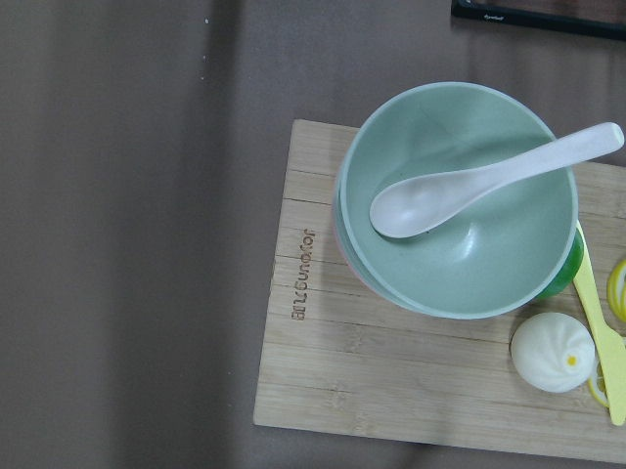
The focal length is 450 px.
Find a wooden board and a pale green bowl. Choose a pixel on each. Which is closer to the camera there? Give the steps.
Wooden board: at (359, 365), depth ≈ 35.4 cm
Pale green bowl: at (479, 266), depth ≈ 29.3 cm
Comparison: 29.3 < 35.4
Answer: pale green bowl
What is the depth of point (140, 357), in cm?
35.2
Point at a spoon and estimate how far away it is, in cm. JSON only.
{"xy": [414, 205], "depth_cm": 29.4}
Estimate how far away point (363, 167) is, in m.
0.280
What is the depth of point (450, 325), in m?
0.359
